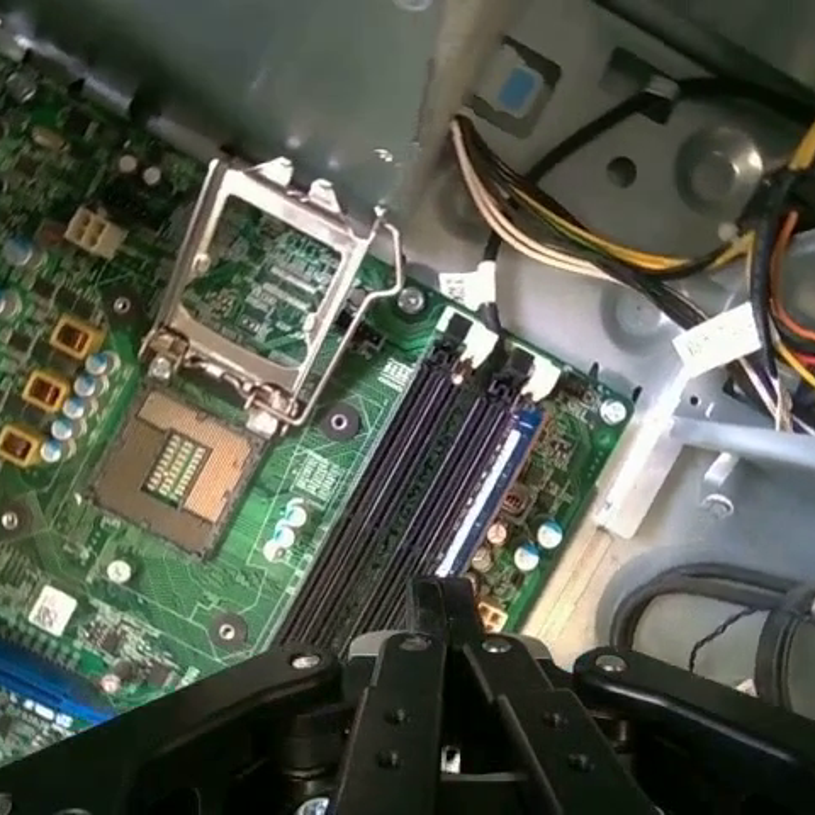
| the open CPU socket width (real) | 4.1 cm |
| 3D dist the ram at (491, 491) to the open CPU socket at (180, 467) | 9.5 cm |
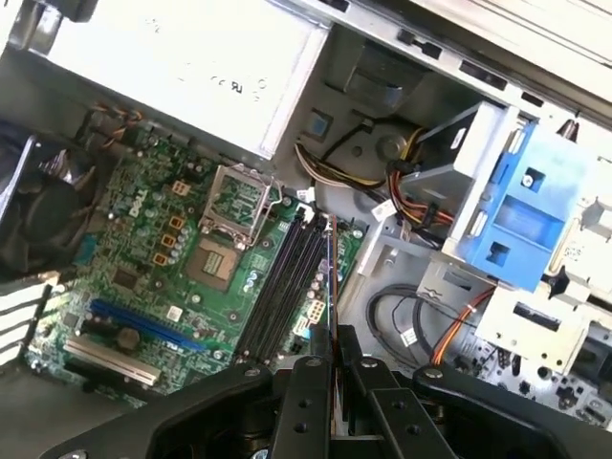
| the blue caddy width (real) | 4.6 cm |
